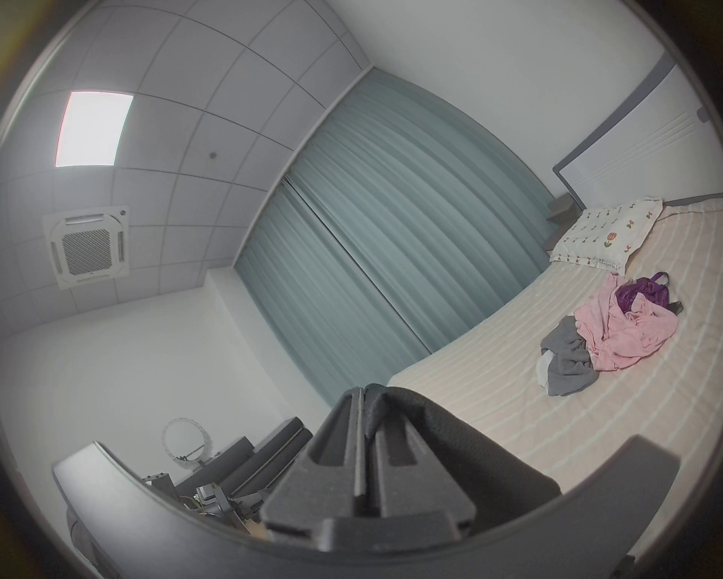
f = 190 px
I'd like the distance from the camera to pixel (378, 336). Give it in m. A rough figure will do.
1.9 meters
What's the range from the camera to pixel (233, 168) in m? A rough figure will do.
1.6 meters
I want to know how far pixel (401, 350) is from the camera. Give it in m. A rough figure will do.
1.8 meters
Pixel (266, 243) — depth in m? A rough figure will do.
2.4 meters
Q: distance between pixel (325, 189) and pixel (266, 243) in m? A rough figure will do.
1.1 meters
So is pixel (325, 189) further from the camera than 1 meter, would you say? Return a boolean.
true
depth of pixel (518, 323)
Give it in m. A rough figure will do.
0.8 meters
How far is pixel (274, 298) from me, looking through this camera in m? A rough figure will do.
2.5 meters
